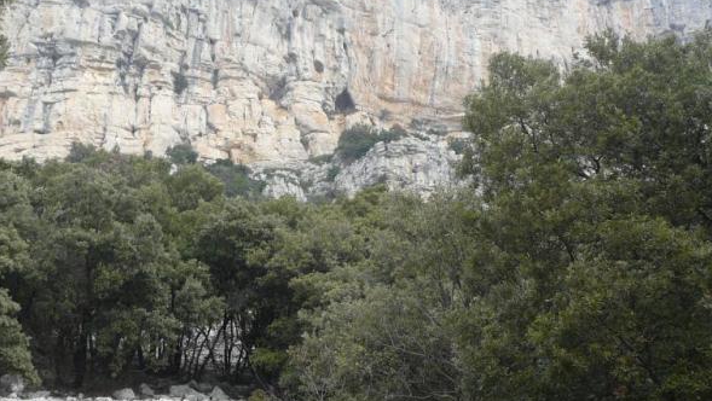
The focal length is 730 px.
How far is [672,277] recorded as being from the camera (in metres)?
9.37

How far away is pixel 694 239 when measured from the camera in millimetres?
9769

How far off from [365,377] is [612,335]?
16.6 feet

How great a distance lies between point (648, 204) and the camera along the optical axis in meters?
10.4

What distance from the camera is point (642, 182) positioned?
10.9 meters

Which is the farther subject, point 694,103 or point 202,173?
point 202,173

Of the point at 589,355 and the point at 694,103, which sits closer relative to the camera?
the point at 589,355

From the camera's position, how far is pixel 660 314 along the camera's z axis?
951cm

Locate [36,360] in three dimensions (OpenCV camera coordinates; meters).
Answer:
(-13.01, 6.55, 28.77)

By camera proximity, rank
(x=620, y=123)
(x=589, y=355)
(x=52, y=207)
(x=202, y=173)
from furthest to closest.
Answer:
(x=202, y=173) > (x=52, y=207) > (x=620, y=123) > (x=589, y=355)

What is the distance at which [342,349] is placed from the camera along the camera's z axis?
43.6ft

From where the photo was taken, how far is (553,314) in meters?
9.96

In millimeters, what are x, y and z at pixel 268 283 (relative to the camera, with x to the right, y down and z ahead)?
(-3492, 3293, 29025)

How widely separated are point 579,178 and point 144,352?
2475 centimetres

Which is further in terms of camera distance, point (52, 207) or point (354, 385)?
point (52, 207)

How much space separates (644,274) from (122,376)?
2460cm

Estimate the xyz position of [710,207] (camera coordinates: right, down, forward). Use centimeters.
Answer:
(500, 9, 1114)

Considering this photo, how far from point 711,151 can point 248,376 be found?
2553 cm

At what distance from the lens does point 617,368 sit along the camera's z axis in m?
9.09

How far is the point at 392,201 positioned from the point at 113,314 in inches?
510

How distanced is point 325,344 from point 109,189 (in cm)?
1556

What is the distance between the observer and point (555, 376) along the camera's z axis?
32.6 feet

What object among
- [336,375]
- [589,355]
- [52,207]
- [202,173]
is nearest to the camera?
[589,355]
